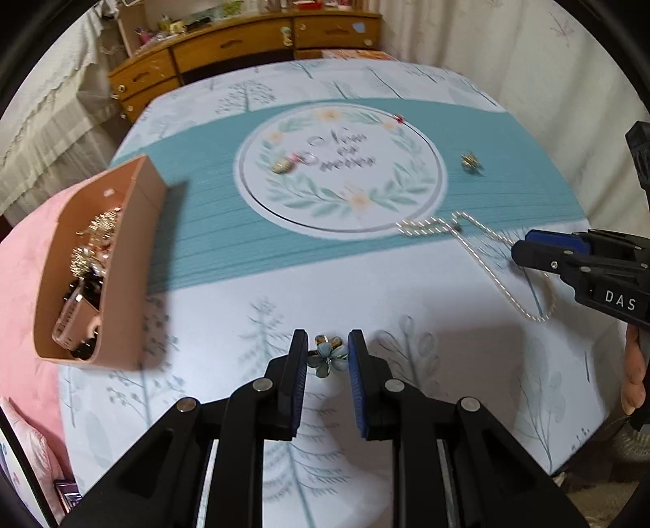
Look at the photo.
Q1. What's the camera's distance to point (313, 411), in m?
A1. 0.132 m.

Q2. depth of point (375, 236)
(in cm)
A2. 17.9 cm.

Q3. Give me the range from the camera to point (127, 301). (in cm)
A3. 13.6 cm.

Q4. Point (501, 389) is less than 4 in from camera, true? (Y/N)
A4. N.

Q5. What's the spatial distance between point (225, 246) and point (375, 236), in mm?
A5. 112 mm.

